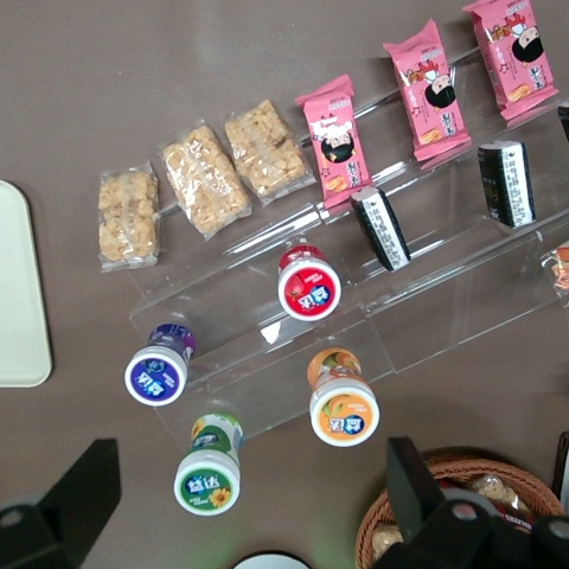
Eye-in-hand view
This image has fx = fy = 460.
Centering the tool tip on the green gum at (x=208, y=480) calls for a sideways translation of 56 mm to the left.
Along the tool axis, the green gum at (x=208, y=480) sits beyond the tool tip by 207 mm.
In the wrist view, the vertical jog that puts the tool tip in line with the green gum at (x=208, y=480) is 137 mm down.
